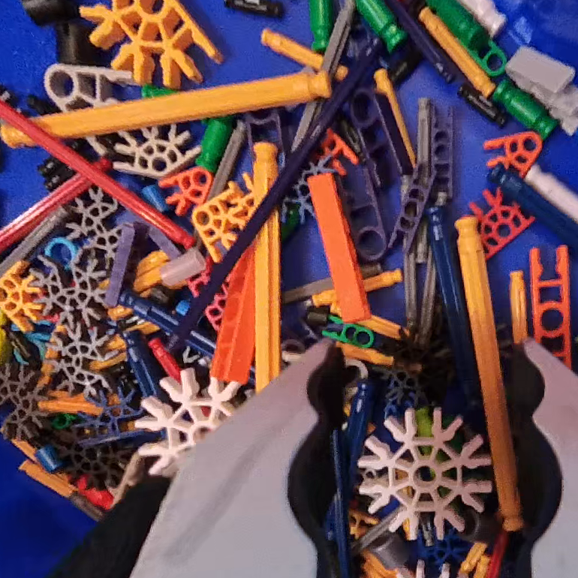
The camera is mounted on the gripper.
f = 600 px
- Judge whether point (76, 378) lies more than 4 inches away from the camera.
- Yes.
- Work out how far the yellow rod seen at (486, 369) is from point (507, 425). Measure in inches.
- The distance is about 0.6 inches.
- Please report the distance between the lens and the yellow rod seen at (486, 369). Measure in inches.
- It's about 5.7 inches away.
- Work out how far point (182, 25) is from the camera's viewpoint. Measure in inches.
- Roughly 7.3 inches from the viewpoint.
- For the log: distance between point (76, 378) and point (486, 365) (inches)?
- Straight line: 4.7 inches.
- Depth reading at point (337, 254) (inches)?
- I'd estimate 6.3 inches.
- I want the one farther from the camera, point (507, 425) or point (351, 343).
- That would be point (351, 343).
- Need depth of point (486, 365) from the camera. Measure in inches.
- Point (486, 365) sits about 5.7 inches away.
